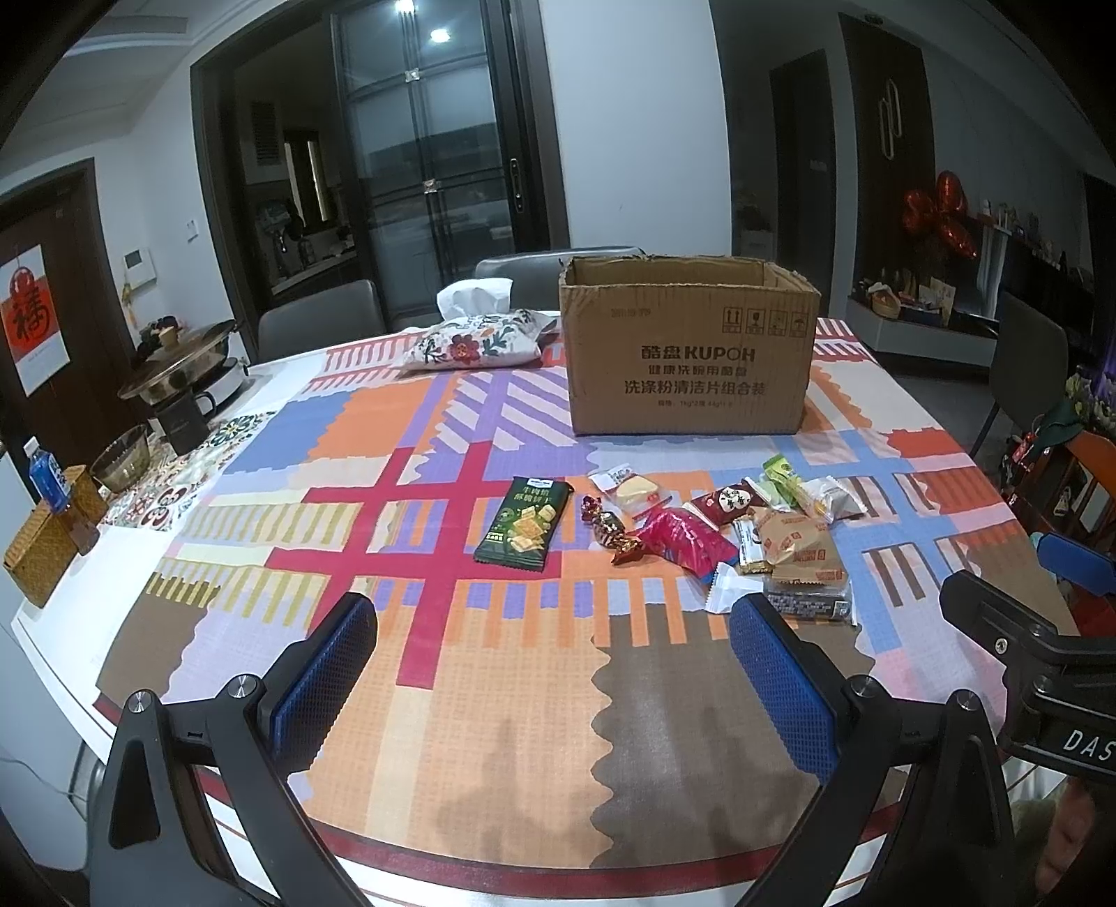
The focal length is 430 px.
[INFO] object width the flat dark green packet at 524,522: 5.0 cm
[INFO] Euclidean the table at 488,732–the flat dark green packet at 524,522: 15.8 cm
